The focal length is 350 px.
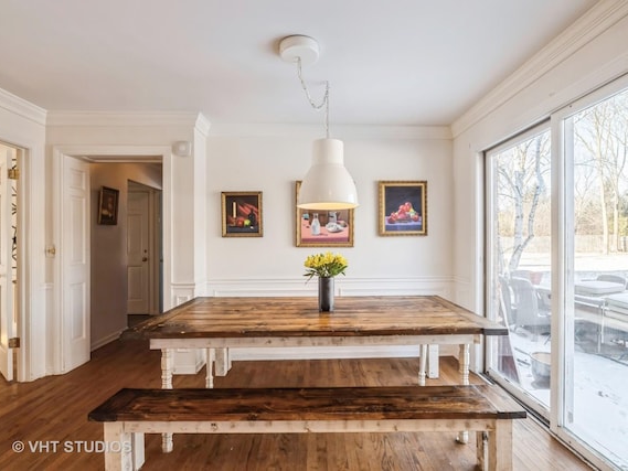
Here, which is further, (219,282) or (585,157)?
(219,282)

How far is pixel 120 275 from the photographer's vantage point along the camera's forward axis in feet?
15.1

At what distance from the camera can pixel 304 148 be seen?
368cm

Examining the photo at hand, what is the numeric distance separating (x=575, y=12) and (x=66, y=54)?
2.90 metres

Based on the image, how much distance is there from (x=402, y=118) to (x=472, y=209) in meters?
1.10

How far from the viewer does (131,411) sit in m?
1.74

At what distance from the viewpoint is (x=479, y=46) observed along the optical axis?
6.90 feet

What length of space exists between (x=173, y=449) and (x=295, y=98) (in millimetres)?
2634

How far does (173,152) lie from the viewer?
3.37 metres

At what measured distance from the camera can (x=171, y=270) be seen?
11.0ft

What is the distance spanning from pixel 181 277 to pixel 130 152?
126cm

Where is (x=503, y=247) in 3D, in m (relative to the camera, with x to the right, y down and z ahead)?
(1.61, 0.10, 2.95)

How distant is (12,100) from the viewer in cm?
295

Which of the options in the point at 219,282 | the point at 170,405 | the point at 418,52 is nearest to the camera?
the point at 170,405

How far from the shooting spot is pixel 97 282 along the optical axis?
4.14m

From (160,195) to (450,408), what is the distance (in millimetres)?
5406

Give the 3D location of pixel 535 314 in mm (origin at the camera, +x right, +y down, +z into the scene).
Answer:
(1590, 569, 2480)

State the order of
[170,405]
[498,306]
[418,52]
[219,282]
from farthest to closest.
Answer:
[219,282] > [498,306] > [418,52] > [170,405]

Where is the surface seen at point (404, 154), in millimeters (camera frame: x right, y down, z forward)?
(957, -850, 3705)

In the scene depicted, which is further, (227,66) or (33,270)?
(33,270)

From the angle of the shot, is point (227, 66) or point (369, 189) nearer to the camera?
point (227, 66)

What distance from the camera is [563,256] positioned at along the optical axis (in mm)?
2101

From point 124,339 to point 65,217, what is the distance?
207cm
